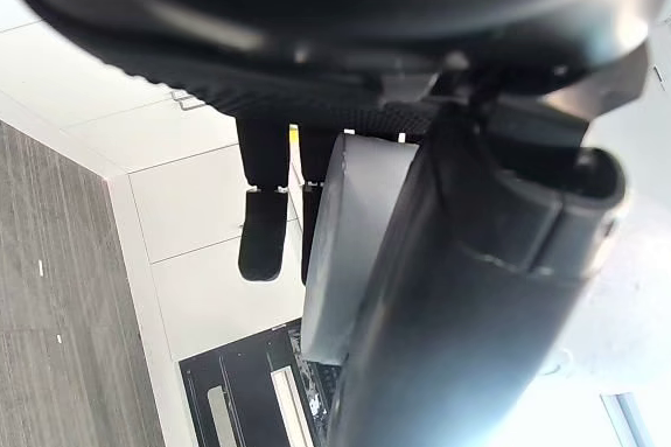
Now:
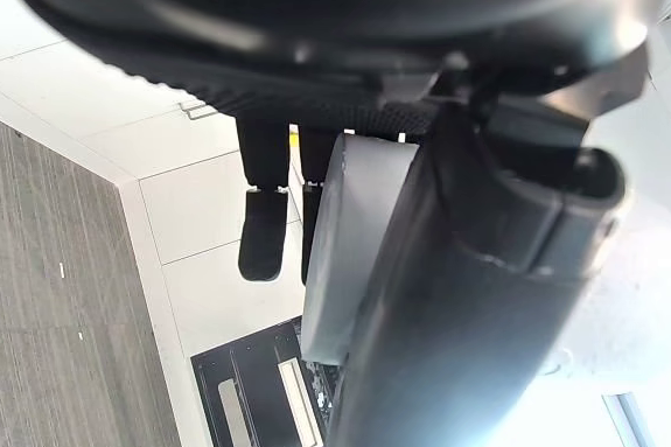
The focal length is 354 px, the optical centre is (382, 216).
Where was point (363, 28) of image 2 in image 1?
on the gripper
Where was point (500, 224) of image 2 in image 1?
on the gripper
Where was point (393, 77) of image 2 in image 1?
on the gripper
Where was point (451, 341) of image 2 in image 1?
on the gripper
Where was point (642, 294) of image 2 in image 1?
moved
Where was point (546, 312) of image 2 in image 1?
on the gripper
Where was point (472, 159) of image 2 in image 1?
on the gripper
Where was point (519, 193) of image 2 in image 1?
on the gripper
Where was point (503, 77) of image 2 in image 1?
on the gripper
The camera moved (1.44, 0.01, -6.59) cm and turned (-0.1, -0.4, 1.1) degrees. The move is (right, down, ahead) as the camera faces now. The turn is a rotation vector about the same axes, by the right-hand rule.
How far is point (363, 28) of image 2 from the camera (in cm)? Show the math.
In image 1: it moves with the camera, so can't triangulate
Depth by eye ≈ 4.5 cm
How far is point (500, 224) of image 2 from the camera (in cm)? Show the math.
In image 1: it moves with the camera, so can't triangulate
Depth by eye ≈ 4.8 cm
